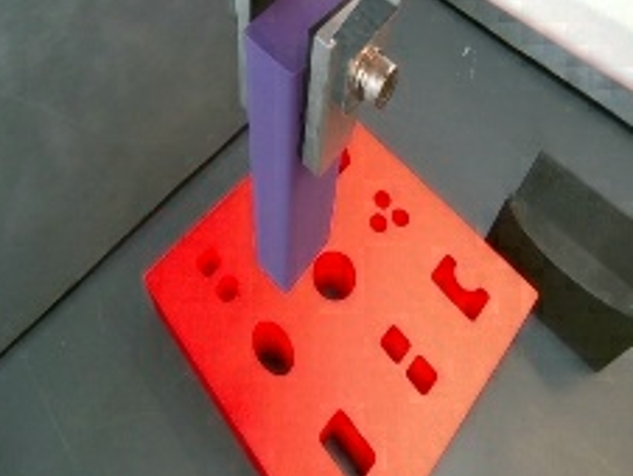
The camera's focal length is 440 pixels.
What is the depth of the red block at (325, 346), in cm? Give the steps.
Real span ≈ 22.7 cm
Endpoints: (239, 435), (454, 214)
Apparent span = √((454 − 239)² + (435 − 214)²) = 308 px
Distance from the camera = focal length × real span ÷ apparent span = 440 × 22.7 ÷ 308 = 32.4 cm
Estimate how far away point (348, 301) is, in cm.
35.0
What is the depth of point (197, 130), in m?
0.467
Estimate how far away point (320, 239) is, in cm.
20.9
